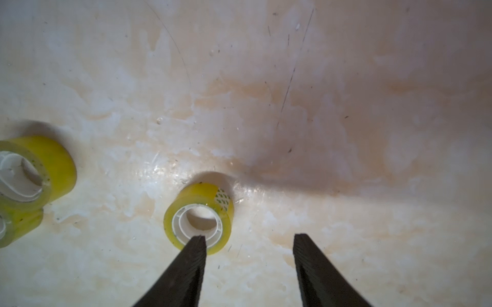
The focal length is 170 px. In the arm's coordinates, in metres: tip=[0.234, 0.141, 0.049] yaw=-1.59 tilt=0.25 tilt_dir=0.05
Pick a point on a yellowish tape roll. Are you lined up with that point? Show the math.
Yellowish tape roll: pixel (200, 199)
Going straight down, the gripper lands at: (248, 206)
Gap right in the picture ≈ -0.031 m
Gap up in the picture ≈ 0.014 m
Picture right, in the arm's axes = (cos(yaw), sin(yaw)) = (cos(-1.59), sin(-1.59)) = (-0.019, -1.000)
Picture up, in the arm's axes = (-sin(yaw), cos(yaw)) = (1.000, -0.019)
Move = gap right * picture right + gap up * picture up = -0.031 * (-0.019, -1.000) + 0.014 * (1.000, -0.019) = (0.015, 0.031) m
Goal = tip + move = (0.234, 0.141) + (0.015, 0.031) = (0.249, 0.172) m
Length of the move = sqrt(0.015^2 + 0.031^2) = 0.034 m
Lined up (within 0.02 m)? 0.034 >= 0.02, so no
